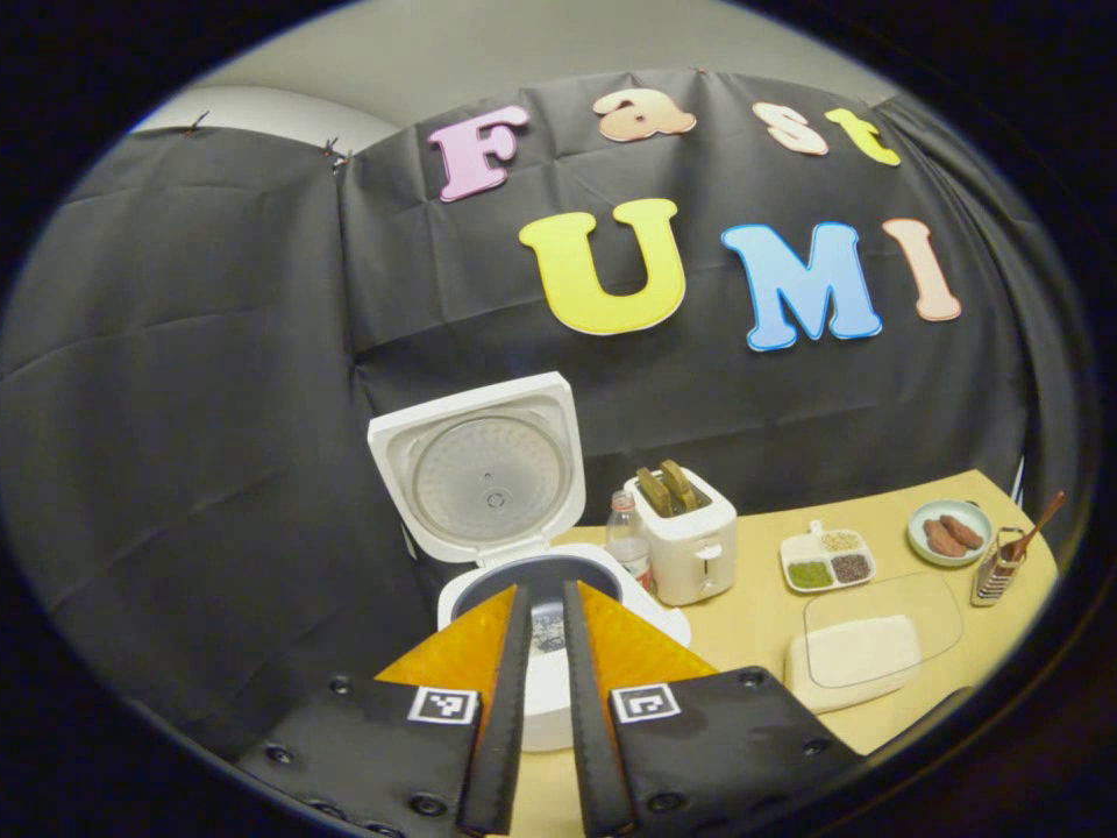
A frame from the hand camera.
For a two-finger grasp, how wide is the lid @ (476, 452) in centimetres? Just the number.
25.3
